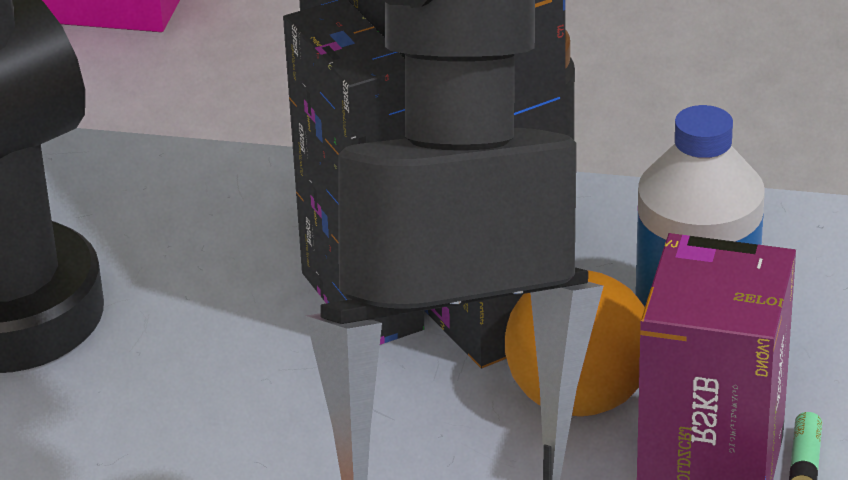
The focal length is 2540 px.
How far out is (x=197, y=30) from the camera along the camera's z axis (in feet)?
11.035

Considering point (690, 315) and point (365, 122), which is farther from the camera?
point (365, 122)

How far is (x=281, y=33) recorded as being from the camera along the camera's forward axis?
3.351m

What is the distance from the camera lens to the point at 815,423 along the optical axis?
132.1 cm

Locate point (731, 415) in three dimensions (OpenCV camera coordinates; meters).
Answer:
(0.150, 0.085, 1.238)

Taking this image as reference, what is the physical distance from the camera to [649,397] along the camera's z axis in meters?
1.245

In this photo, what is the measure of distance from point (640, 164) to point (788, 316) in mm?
1821

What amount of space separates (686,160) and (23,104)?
0.346 metres

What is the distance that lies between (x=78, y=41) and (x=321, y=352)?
2.344m

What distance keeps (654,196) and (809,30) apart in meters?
2.033

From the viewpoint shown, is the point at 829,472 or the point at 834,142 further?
the point at 834,142

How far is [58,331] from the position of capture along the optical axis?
1.390m

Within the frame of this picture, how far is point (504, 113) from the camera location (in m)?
1.066

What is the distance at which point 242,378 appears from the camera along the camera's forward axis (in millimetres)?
1386

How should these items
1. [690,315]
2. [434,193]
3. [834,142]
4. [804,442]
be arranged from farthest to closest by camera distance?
[834,142], [804,442], [690,315], [434,193]

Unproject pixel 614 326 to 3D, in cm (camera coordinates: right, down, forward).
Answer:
(9.8, 4.5, 131.1)

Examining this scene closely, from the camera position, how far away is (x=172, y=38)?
3.349 metres
